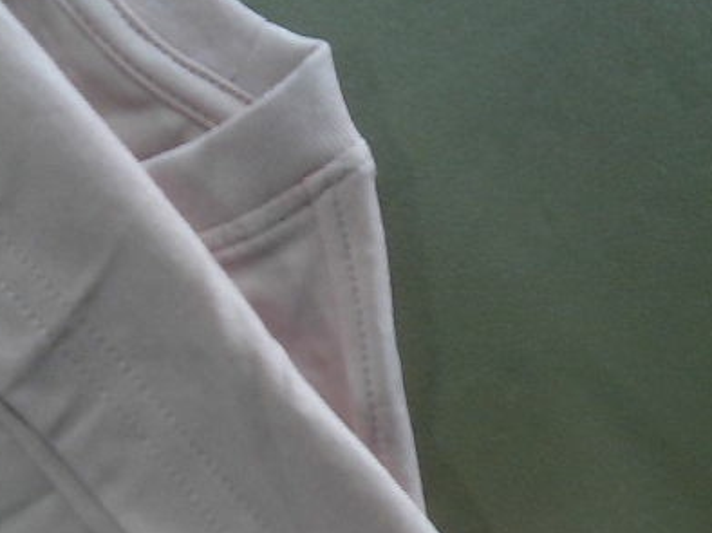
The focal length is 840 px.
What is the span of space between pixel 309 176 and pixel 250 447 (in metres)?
0.051

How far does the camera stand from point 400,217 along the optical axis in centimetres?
15.8

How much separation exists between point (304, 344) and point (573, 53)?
0.075 metres

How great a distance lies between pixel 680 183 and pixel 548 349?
41 millimetres

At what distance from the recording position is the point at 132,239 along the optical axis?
0.475 feet

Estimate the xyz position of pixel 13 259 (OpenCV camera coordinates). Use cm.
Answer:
(-6.1, -0.1, 14.7)

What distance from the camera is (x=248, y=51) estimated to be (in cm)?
15.8

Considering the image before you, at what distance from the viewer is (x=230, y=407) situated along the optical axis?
0.146 meters

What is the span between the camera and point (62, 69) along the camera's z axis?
157mm

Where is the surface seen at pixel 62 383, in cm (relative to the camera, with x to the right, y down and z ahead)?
(-5.3, 2.1, 14.7)

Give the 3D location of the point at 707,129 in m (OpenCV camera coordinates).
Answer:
(0.067, -0.026, 0.164)

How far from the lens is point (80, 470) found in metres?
0.148

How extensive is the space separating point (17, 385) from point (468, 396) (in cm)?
8.3

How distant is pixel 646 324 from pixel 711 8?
0.062 metres

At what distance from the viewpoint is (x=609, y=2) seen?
16.5 cm

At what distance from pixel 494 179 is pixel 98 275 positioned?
75mm

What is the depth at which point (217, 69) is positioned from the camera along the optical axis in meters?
0.157

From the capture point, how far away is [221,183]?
15.5 cm
